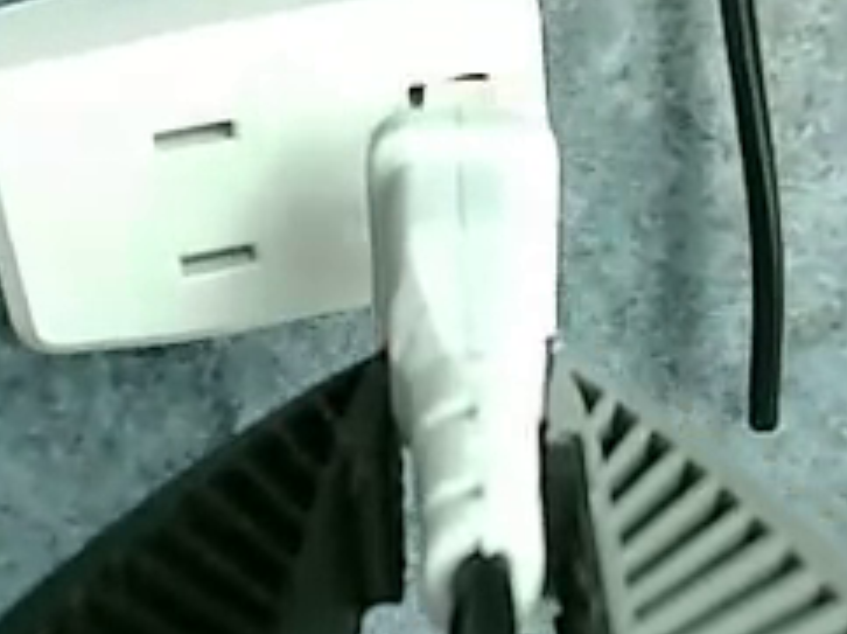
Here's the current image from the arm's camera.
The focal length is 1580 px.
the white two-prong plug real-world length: 3.4 cm
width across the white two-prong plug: 1.2 cm
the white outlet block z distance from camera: 13.3 cm
